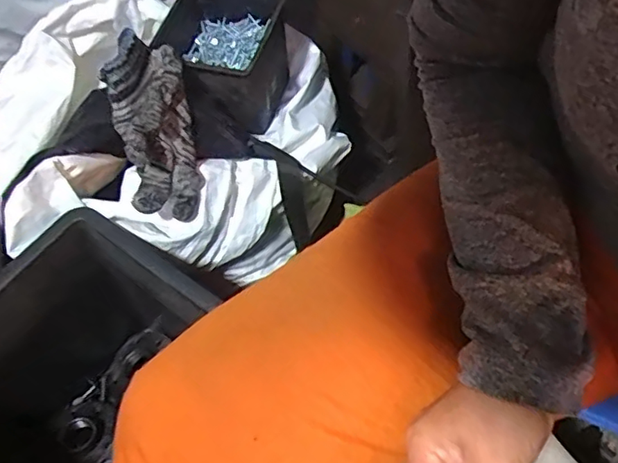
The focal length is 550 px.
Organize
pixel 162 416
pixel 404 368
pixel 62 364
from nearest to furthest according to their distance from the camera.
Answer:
pixel 162 416 < pixel 404 368 < pixel 62 364

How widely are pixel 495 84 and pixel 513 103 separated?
1.6cm

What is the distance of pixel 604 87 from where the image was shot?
226 millimetres

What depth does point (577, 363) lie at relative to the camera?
0.305m

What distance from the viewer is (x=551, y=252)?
321 mm

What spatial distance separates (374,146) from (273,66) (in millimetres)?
285

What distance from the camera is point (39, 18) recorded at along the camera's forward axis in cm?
67.9

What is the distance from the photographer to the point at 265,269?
705 millimetres

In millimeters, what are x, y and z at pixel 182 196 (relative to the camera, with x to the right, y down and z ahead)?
(-134, -37, 582)

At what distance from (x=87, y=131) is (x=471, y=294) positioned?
482 mm

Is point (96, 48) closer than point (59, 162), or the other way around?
point (59, 162)

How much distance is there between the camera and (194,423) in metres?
0.307

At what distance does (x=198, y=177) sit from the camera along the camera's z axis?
596mm

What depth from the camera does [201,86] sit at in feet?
1.988

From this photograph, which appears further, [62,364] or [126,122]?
[62,364]

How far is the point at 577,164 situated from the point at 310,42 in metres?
0.493

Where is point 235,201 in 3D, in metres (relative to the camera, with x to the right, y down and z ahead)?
(-0.084, -0.035, 0.632)

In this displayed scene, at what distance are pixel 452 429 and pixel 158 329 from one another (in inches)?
20.42

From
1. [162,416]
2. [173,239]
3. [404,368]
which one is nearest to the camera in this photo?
[162,416]

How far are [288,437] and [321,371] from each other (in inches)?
1.65

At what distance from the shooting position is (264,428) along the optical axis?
315 millimetres

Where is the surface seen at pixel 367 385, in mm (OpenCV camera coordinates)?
(36, 93, 334)

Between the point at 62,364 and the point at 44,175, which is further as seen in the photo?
the point at 62,364
